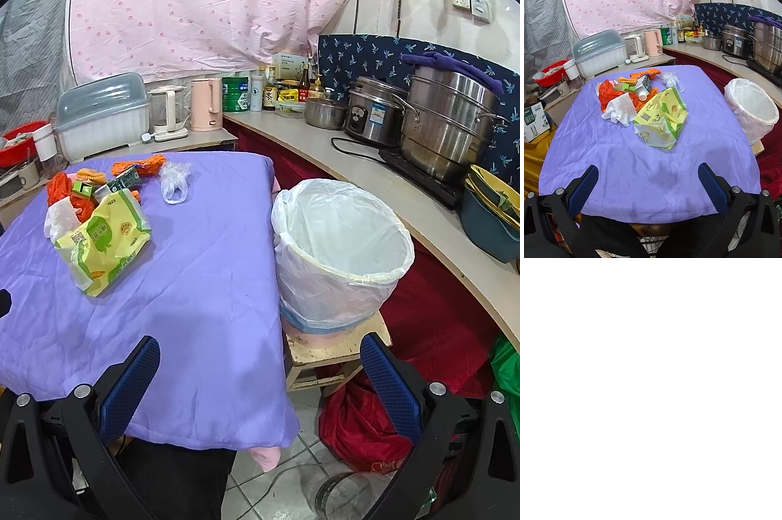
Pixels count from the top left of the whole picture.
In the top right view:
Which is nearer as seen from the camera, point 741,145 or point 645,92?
point 741,145

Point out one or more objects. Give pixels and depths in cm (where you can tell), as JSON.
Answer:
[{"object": "small green carton", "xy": [628, 88], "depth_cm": 35.4}, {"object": "cardboard box", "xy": [531, 123]}, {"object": "dish rack", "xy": [601, 53], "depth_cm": 65.7}, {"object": "orange bag", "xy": [607, 94], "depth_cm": 34.8}, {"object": "yellow-green plastic wrapper", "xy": [662, 117], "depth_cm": 25.6}, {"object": "white-lined bin", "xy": [751, 107]}]

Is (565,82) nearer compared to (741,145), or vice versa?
(741,145)

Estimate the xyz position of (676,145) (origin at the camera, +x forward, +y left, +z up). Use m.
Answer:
(0.298, -0.057, -0.042)

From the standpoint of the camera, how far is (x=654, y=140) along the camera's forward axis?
277 millimetres

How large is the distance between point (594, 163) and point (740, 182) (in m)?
0.37

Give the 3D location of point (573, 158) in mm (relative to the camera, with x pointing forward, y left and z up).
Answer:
(299, 236, -88)

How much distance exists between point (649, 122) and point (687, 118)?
125 mm

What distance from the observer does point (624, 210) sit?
8.26 inches

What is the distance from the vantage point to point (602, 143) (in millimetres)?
324

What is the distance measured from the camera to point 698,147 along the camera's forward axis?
289mm

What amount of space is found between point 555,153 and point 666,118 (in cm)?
38.3

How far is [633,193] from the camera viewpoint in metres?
0.23

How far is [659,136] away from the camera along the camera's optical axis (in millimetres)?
255

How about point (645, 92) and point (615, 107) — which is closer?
point (615, 107)

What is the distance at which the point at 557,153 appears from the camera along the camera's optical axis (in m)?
0.32

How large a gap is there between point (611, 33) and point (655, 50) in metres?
0.39

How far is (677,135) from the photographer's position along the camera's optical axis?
294 mm
